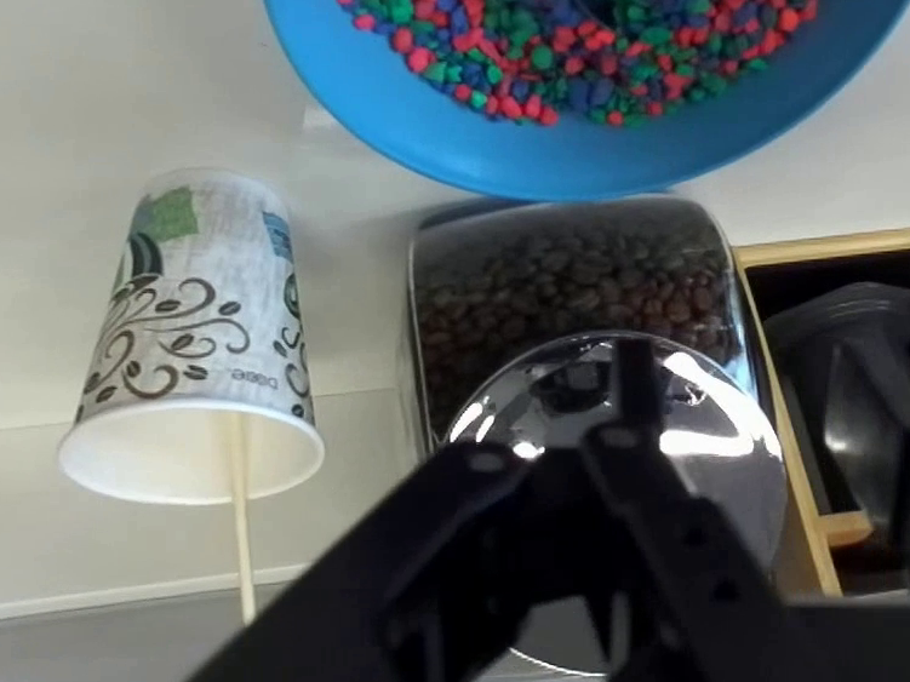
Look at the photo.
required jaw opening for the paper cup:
3.0 in
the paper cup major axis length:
5.2 in
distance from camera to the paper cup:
12.5 in
